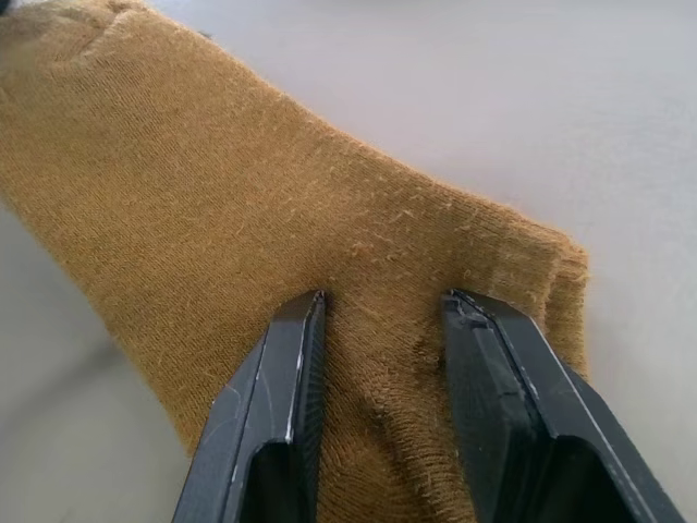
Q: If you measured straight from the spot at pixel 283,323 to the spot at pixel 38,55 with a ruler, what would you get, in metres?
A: 0.133 metres
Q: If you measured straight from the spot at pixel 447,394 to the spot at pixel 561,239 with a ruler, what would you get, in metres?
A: 0.042 metres
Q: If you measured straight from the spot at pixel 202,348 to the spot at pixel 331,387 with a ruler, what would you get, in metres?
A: 0.031 metres
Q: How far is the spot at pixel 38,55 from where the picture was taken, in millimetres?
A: 138 millimetres
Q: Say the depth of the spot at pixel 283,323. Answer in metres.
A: 0.079 metres
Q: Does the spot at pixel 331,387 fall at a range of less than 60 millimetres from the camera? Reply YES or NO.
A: NO
